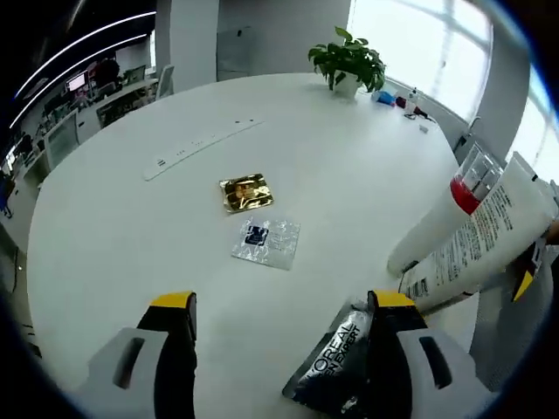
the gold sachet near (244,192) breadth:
0.063 meters
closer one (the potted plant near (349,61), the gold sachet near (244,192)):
the gold sachet
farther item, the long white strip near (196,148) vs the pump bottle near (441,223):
the long white strip
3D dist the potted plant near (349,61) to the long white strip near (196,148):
0.718 meters
